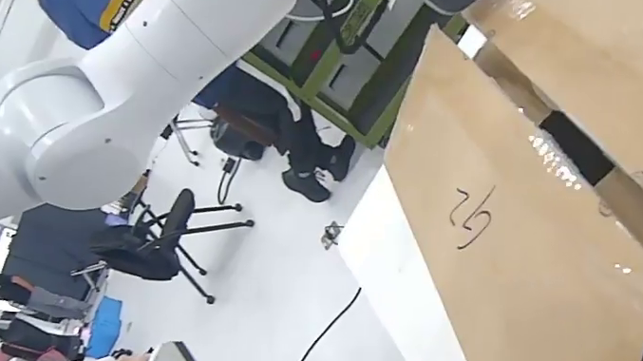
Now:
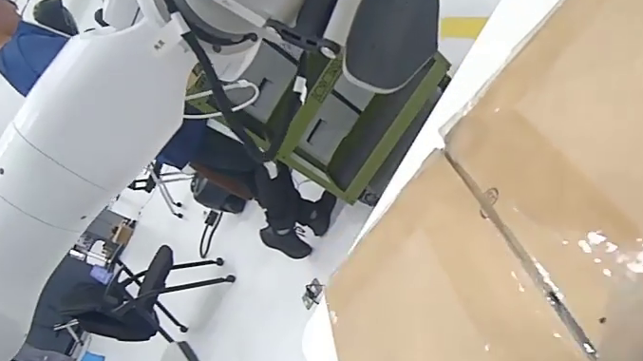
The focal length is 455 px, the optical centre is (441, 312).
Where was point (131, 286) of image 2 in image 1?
[154, 227]
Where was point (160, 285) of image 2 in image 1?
[182, 227]
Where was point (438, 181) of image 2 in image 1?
[469, 72]
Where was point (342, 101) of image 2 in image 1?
[366, 48]
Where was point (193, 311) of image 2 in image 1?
[212, 254]
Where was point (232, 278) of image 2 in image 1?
[250, 223]
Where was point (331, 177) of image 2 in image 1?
[352, 121]
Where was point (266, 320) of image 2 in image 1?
[284, 262]
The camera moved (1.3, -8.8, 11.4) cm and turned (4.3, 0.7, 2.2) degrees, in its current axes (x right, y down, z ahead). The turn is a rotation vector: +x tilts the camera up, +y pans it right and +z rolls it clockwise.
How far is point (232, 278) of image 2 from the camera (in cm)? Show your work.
Same point in image 1: (250, 223)
Lens distortion: small
Without the rotation = (250, 223) rotated by (-4.3, -0.7, -2.2) degrees = (243, 265)
Disparity in y = 265 − 278 = -13 px
Pixels from centre = 265 − 312 = -47 px
Depth = (focal length × move down − pixels from centre × move ahead) / disparity = (455 × (-8.8) − (-47) × 11.4) / (-13) = (-4004 − (-535.8)) / (-13) = -3468.2 / (-13) = 266.8 cm
